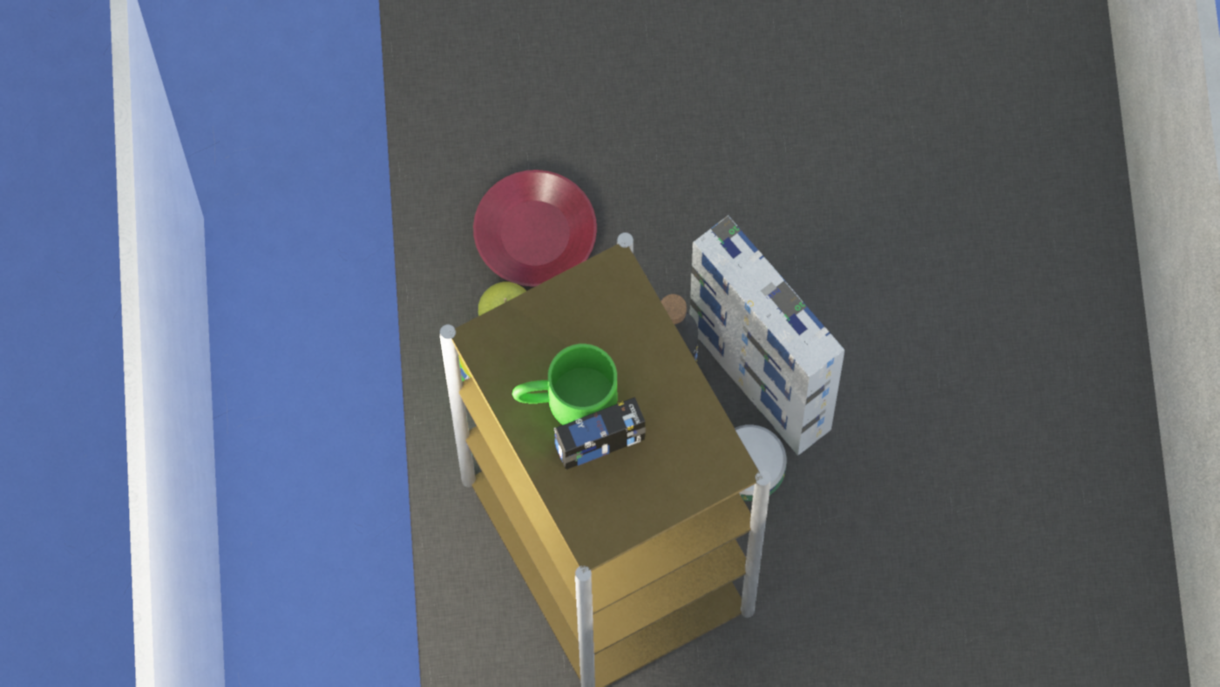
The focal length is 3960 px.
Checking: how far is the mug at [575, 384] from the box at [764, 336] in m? 0.39
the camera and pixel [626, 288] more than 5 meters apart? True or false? False
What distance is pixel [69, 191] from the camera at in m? 5.61
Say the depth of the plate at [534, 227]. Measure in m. 4.73
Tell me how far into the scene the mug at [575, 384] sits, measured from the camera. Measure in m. 4.08
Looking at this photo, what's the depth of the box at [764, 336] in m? 4.40
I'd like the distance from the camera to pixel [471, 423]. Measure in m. 4.66
